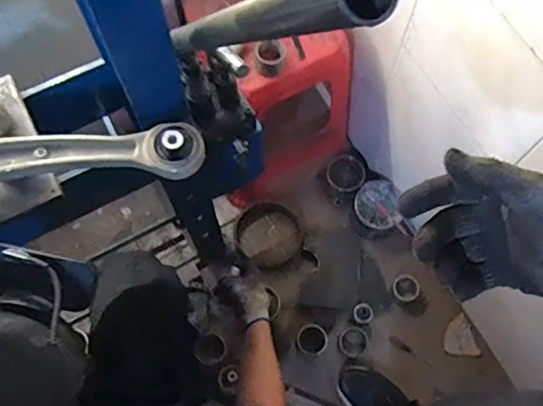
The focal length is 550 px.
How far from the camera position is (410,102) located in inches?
42.50

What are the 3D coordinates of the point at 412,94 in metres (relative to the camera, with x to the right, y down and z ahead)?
(0.275, -0.212, 1.064)

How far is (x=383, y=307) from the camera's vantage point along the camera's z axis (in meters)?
1.28

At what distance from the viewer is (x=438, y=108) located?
3.249 feet

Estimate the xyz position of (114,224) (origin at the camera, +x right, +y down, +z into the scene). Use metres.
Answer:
(-0.391, 0.054, 1.372)

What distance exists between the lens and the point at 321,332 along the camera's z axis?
1.22 metres

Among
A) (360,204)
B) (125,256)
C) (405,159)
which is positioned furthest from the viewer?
(360,204)

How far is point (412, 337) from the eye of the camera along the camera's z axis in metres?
1.25

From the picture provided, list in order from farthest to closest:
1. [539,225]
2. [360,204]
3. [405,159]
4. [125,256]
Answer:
1. [360,204]
2. [405,159]
3. [125,256]
4. [539,225]

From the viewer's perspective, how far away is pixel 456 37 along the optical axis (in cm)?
86.5

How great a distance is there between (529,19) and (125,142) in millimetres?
540

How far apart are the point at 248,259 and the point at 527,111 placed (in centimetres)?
73.3

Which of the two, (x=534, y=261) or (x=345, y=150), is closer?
(x=534, y=261)

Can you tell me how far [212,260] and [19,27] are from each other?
59.6cm

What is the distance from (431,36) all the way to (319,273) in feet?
2.05

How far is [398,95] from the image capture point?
3.648ft

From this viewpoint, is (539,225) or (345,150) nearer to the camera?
(539,225)

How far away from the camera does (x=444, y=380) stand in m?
1.20

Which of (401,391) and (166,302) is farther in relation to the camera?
(401,391)

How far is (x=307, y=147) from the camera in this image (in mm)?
1358

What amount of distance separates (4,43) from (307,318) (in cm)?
83.9

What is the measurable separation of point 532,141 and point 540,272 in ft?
1.59

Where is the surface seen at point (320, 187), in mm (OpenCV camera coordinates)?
(121, -38, 1354)
